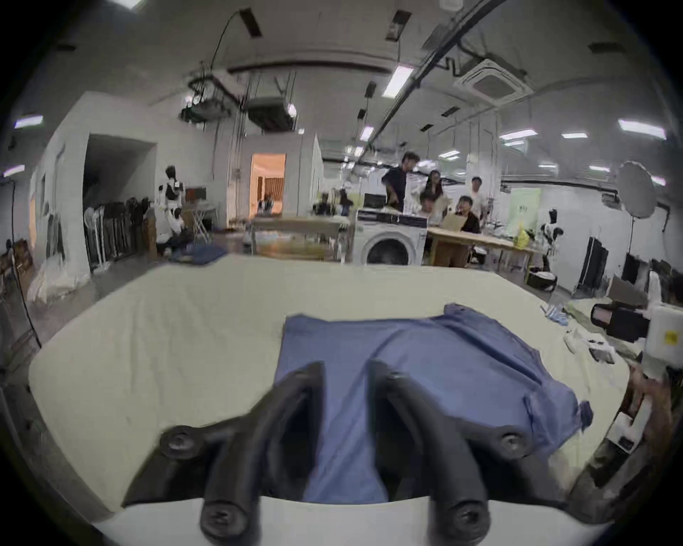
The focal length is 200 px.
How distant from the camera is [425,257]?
169.1 centimetres

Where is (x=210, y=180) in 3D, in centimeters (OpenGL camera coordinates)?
(-383.4, 273.7, -473.5)

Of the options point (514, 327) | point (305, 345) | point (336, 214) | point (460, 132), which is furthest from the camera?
point (460, 132)

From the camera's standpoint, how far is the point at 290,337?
1.374ft

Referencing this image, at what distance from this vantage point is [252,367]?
33.0 centimetres

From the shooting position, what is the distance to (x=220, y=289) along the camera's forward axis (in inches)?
23.90

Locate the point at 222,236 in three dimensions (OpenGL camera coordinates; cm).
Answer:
(-294.9, 92.3, -443.4)

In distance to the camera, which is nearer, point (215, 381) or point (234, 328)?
point (215, 381)

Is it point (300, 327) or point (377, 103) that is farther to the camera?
point (377, 103)

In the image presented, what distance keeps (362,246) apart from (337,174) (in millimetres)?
7462

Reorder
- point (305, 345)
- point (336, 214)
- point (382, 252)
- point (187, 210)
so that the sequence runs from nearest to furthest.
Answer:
1. point (305, 345)
2. point (382, 252)
3. point (336, 214)
4. point (187, 210)

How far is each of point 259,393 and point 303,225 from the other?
1.394m

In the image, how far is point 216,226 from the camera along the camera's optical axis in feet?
16.339

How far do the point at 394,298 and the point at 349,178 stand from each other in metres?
8.285

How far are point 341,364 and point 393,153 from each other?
9445mm

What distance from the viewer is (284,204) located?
5.936m

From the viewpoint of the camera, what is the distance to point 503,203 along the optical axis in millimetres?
5152

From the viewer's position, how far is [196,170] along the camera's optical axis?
163.56 inches

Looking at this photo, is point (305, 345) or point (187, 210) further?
point (187, 210)

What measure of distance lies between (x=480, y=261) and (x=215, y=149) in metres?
7.590

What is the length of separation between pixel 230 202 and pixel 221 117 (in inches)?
104.58

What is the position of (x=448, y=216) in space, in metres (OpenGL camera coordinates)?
(1.135, 0.614, -1.922)

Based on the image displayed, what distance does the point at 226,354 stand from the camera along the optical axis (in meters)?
0.346
